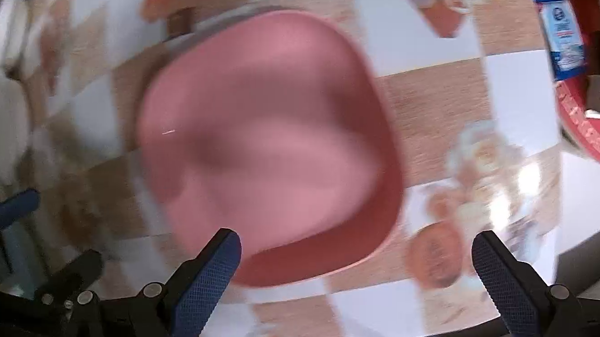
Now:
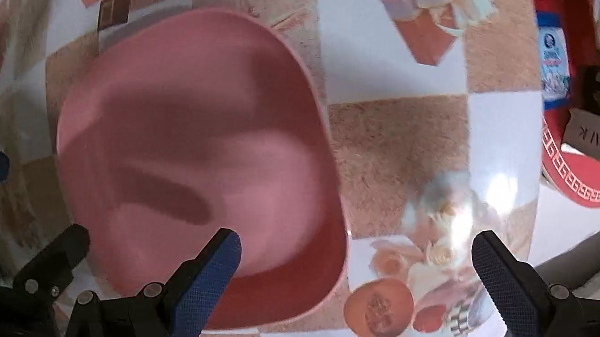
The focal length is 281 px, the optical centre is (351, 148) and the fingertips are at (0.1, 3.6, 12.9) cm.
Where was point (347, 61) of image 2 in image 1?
[385, 43]
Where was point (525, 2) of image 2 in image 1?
out of view
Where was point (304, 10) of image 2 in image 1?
[345, 8]
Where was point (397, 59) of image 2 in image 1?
[423, 37]
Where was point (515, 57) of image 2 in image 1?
[517, 24]
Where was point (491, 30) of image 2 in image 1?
[494, 6]
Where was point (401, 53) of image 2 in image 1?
[426, 32]
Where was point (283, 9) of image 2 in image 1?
[328, 9]
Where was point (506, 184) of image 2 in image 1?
[528, 127]
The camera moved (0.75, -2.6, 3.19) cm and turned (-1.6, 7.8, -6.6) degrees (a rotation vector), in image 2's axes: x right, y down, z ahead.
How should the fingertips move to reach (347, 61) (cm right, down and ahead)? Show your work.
In image 1: (385, 43)
Lens distortion: too large to triangulate
Depth by eye ≈ 13.1 cm
Right of the camera = (x − centre x) × depth ÷ focal length = (347 − 351) × 13.1 ÷ 281 = -0.2 cm
Down from the camera = (y − centre y) × depth ÷ focal length = (61 − 148) × 13.1 ÷ 281 = -4.1 cm
From the fingertips = (right, down, depth) − fingertips = (-0.2, -4.1, 13.1) − (0.1, 3.6, 12.9) = (-0.3, -7.7, 0.2) cm
If I closed now, would that point be between the fingertips? no
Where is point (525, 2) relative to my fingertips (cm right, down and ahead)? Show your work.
In image 1: out of view, so can't triangulate
Depth by eye ≈ 13.6 cm
Right of the camera ≈ 11.2 cm
Down from the camera ≈ -9.4 cm
From the fingertips = (right, down, depth) − fingertips = (11.2, -9.4, 13.6) − (0.1, 3.6, 12.9) = (11.1, -13.0, 0.7) cm
If I closed now, would that point be between the fingertips? no
